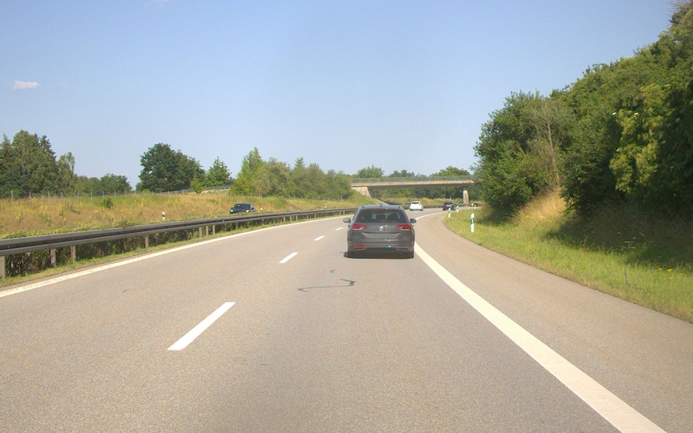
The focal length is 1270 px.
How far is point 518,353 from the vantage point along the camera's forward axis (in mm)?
12615

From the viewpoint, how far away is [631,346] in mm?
13457

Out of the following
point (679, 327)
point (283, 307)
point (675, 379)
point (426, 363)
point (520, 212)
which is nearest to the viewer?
point (675, 379)

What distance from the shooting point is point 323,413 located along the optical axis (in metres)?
9.00

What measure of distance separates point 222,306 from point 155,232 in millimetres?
23370

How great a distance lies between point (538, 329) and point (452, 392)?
16.9 ft

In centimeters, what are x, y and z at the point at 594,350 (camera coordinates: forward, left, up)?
(1302, -254, -136)

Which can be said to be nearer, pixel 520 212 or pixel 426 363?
pixel 426 363

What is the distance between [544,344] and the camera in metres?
13.5

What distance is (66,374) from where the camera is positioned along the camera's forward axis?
35.6ft

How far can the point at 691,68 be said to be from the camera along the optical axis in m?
37.2

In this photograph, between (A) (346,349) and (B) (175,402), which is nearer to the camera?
(B) (175,402)

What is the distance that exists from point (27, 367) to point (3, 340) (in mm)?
2142

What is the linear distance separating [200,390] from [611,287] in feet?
43.9

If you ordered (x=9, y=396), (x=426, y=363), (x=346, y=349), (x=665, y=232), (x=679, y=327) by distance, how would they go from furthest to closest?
(x=665, y=232)
(x=679, y=327)
(x=346, y=349)
(x=426, y=363)
(x=9, y=396)

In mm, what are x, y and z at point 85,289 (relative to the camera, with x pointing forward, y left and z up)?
(20489, 4209, -1164)

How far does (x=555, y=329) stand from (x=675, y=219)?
70.5 feet

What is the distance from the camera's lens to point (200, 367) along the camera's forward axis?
37.4 ft

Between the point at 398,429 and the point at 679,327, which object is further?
the point at 679,327

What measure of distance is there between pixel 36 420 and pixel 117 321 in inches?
272

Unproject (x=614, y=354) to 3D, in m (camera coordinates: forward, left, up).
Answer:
(12.65, -2.67, -1.37)

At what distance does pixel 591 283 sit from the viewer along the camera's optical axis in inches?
928

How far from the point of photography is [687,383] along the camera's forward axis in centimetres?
1068
